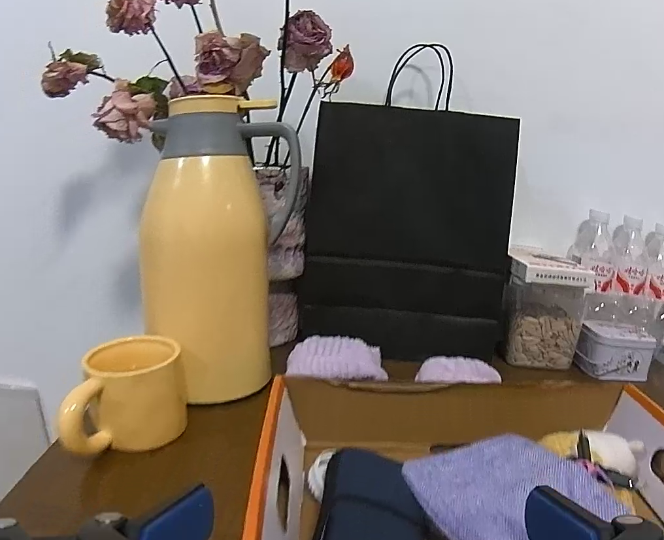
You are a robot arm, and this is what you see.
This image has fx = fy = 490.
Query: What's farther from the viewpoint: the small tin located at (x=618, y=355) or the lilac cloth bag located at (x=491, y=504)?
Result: the small tin
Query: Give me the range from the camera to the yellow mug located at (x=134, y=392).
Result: approximately 0.378 meters
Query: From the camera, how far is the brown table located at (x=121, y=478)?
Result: approximately 0.347 meters
